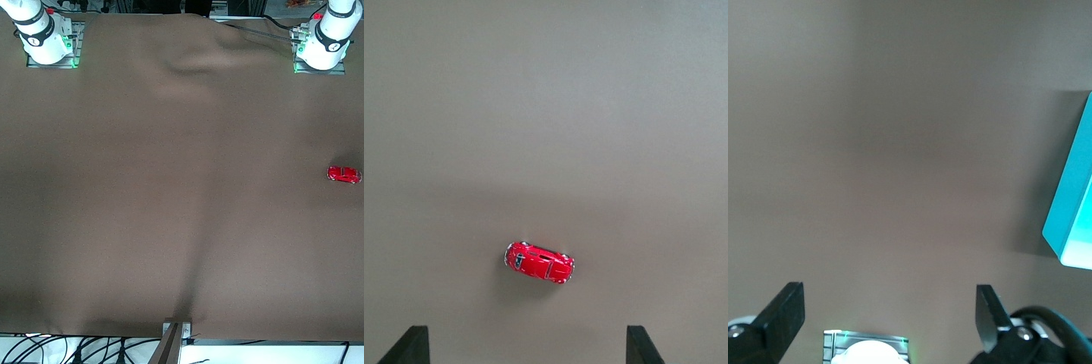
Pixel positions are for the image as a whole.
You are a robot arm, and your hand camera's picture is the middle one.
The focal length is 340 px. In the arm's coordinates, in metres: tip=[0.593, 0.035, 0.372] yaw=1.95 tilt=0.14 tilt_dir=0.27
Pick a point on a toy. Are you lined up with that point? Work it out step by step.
Toy: at (540, 263)
Where the gripper would land: (546, 192)
Gap right in the picture ~ -0.012 m
Gap up in the picture ~ -0.102 m
Picture right, in the arm's axes = (cos(yaw), sin(yaw)) = (cos(1.95), sin(1.95)) = (-0.370, 0.929)
Picture up, in the arm's axes = (-sin(yaw), cos(yaw)) = (-0.929, -0.370)
Move = gap right * picture right + gap up * picture up = -0.012 * (-0.370, 0.929) + (-0.102) * (-0.929, -0.370) = (0.099, 0.027) m
New position = tip + move = (0.593, 0.035) + (0.099, 0.027) = (0.692, 0.062) m
Distance to move = sqrt(0.099**2 + 0.027**2) = 0.103 m
Lined up (within 0.02 m)? 0.103 >= 0.02, so no
